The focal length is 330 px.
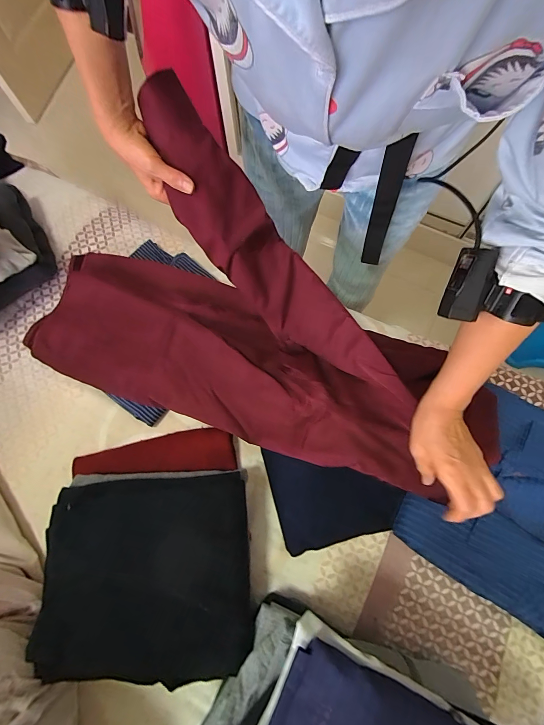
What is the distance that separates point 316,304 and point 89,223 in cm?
54.0

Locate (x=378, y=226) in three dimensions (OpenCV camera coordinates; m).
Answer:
(0.172, -0.221, 0.528)

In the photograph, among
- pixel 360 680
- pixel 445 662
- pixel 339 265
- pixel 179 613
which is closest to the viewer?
pixel 360 680

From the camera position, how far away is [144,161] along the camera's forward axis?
0.406 m

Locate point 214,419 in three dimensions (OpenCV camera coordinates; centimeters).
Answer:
(-9.1, 9.1, 52.0)

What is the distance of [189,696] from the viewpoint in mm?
457

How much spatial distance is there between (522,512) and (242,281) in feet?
1.716

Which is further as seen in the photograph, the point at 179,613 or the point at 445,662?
the point at 445,662

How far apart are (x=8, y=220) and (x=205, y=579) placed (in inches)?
27.95

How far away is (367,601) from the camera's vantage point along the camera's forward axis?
48.6cm

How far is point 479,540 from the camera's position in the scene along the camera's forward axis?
17.40 inches

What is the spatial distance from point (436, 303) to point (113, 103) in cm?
114.2

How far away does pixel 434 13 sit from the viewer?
171 mm

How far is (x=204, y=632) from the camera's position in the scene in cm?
39.8

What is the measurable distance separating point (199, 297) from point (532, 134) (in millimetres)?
482

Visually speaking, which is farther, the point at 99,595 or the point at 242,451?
the point at 242,451

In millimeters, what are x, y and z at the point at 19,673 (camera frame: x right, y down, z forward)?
(-288, 356, 372)

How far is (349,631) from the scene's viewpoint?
0.474m

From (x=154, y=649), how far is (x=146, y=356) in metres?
0.392

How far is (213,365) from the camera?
0.538m

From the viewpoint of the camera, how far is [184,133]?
0.412 m

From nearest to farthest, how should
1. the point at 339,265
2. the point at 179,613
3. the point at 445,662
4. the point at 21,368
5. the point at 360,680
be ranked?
the point at 360,680 < the point at 179,613 < the point at 445,662 < the point at 21,368 < the point at 339,265
